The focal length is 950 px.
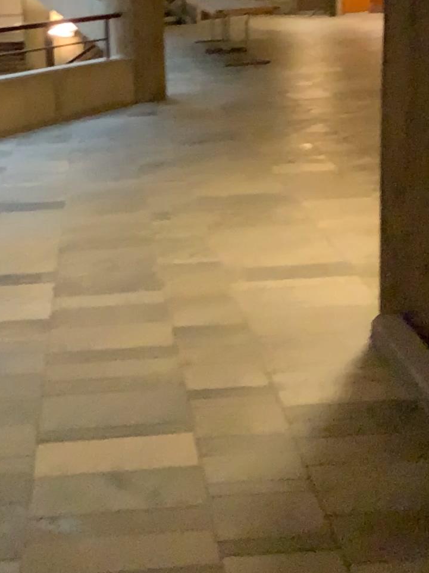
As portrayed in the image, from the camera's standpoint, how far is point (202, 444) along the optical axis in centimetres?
301

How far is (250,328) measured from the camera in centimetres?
385

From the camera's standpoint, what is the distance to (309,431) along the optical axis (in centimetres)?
308

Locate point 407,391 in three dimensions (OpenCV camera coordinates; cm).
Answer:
(64, 34, 330)

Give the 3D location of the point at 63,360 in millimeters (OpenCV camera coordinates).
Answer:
(-571, 275, 3602)

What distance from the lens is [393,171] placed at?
3.64 meters

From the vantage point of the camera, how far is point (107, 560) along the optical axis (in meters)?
2.48

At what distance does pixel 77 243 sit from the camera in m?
4.92

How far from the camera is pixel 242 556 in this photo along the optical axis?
2489 millimetres

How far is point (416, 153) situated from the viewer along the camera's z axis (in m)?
3.55

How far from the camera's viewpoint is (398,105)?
11.6ft

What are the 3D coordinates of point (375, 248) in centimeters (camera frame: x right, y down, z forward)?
(76, -19, 456)
